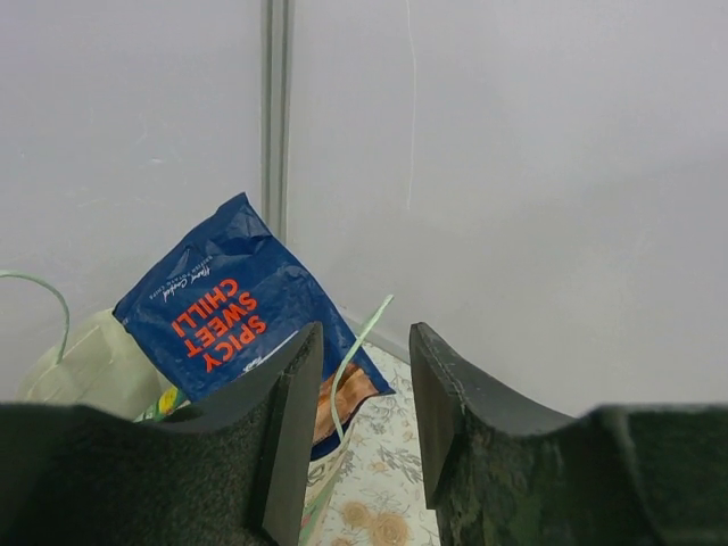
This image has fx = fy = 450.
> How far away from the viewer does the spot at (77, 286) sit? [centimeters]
51.7
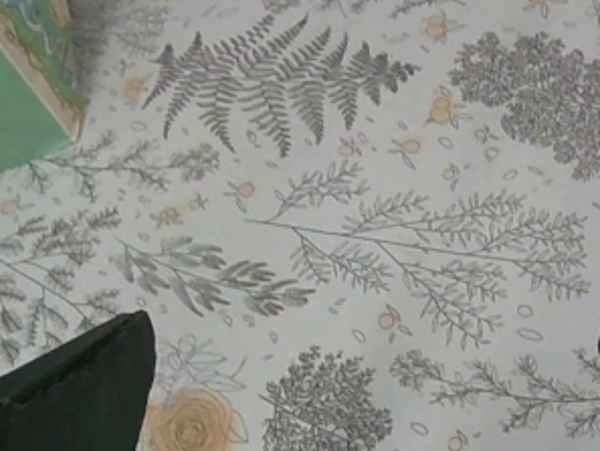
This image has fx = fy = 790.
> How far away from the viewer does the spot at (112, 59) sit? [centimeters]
48.9
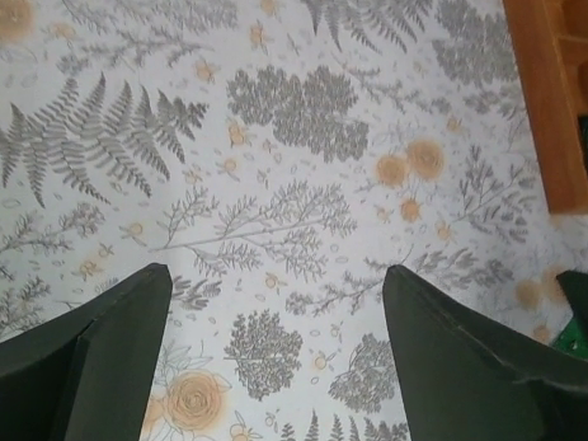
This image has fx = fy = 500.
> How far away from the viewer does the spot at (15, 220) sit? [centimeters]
32.6
